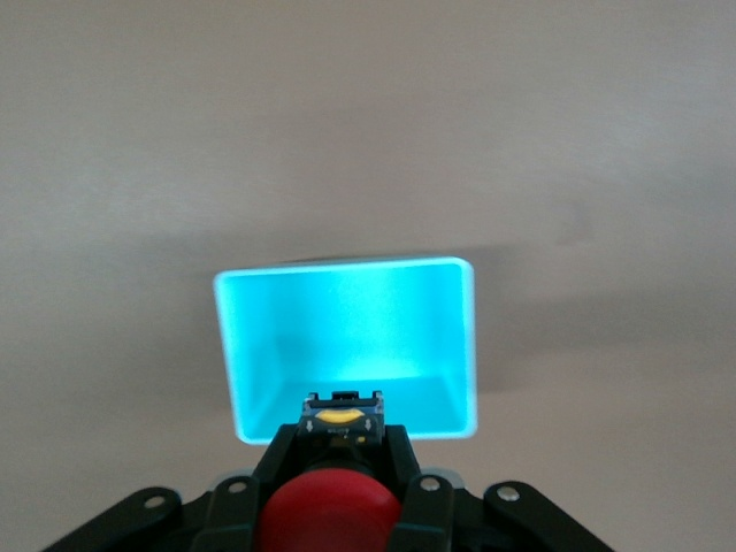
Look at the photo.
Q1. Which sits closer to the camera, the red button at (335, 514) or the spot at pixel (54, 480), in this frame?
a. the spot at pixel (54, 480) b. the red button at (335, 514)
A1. b.

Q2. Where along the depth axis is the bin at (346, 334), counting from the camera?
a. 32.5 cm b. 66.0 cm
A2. a.

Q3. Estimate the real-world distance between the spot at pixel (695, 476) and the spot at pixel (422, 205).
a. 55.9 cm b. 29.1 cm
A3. b.

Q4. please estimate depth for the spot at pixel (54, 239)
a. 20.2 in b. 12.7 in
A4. b.

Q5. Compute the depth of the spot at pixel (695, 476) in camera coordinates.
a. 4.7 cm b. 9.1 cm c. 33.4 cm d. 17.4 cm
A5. c.

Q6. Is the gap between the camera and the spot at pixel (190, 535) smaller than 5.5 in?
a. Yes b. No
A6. a.

